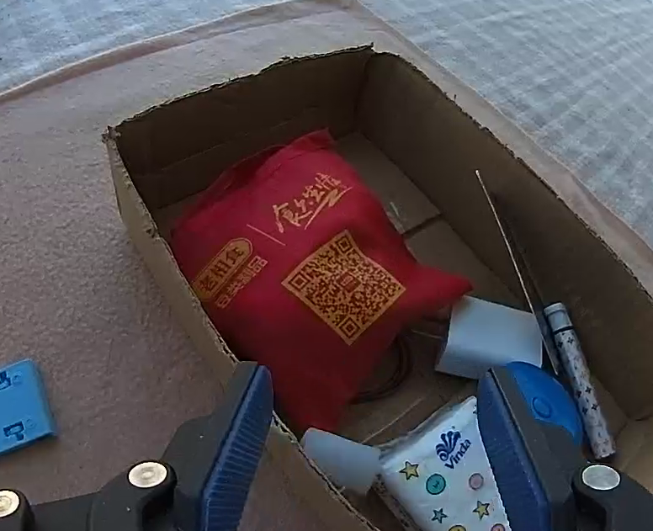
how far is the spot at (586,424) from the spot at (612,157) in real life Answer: About 0.266 meters
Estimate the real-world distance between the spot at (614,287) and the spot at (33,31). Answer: About 0.448 meters
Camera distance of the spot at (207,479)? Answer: About 0.080 meters
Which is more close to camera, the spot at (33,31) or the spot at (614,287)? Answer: The spot at (614,287)
